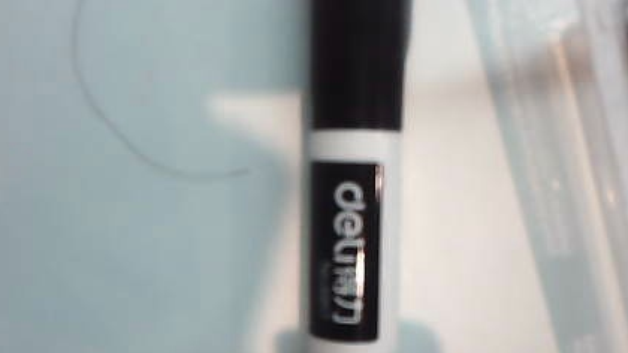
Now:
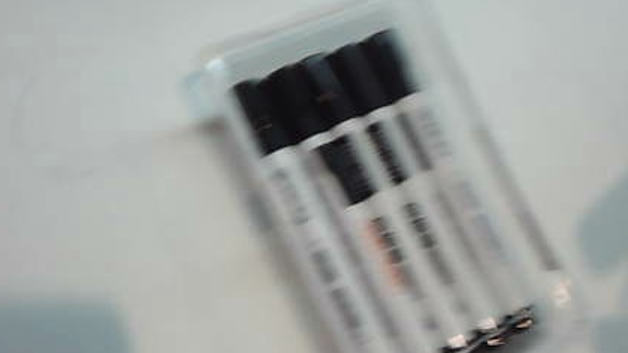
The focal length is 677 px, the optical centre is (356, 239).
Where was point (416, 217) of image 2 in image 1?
out of view
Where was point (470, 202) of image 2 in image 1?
out of view
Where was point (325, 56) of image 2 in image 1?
out of view
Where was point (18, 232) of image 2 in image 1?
[73, 296]
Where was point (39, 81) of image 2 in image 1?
out of view
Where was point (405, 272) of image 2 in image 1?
out of view
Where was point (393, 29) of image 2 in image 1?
out of view
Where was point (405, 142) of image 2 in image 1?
out of view
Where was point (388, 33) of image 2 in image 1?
out of view
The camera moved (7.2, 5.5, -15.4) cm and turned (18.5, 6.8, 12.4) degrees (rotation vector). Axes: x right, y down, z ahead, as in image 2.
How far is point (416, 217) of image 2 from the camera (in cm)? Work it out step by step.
Match in image 1: out of view, so can't triangulate
Depth by eye ≈ 28.0 cm
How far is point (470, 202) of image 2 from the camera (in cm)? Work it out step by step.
Match in image 1: out of view, so can't triangulate
Depth by eye ≈ 28.8 cm
